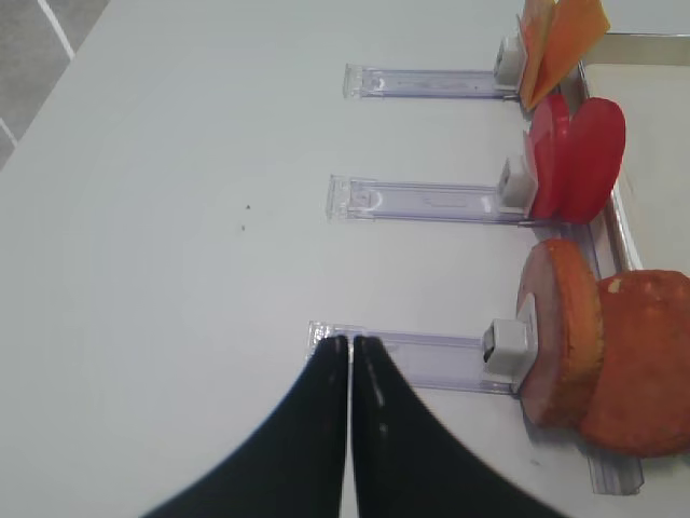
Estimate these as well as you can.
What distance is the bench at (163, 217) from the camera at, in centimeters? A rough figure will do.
The camera is 41 centimeters from the bench at (163, 217).

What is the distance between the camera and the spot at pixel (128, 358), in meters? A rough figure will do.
The camera is 0.34 meters from the spot at pixel (128, 358).

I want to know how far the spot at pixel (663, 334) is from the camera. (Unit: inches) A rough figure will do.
Depth: 10 inches.

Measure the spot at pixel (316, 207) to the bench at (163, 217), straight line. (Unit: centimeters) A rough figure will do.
I get 12 centimeters.

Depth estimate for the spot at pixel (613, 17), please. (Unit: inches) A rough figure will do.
I'd estimate 21 inches.

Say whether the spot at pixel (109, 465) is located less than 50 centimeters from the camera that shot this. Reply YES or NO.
YES

